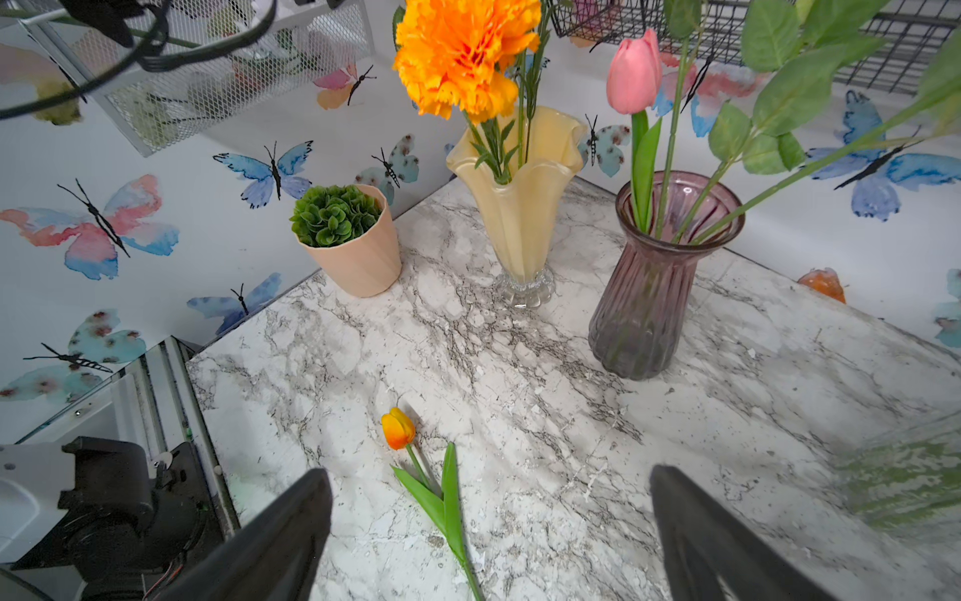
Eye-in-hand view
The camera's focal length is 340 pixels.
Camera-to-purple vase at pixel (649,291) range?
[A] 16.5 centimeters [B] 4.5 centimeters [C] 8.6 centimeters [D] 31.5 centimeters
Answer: [D]
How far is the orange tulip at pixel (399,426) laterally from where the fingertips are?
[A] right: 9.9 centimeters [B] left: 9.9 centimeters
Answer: [B]
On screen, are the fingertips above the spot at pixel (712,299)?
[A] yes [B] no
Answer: [B]
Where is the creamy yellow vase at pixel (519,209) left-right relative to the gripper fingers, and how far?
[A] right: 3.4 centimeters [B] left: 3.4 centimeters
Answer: [A]
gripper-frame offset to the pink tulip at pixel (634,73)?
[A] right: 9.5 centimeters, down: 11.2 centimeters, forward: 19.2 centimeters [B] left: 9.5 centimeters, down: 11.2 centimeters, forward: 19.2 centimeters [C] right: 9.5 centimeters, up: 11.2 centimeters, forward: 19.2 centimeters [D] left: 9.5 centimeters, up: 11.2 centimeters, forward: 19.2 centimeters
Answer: [C]
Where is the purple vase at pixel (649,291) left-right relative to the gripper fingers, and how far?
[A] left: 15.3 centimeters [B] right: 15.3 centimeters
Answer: [B]
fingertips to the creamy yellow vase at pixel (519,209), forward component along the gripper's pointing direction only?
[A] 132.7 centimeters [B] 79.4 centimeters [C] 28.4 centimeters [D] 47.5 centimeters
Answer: [C]
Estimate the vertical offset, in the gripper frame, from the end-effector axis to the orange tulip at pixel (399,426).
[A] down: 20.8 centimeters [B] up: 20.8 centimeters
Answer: [A]
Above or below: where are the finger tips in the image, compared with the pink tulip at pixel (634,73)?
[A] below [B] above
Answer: [A]
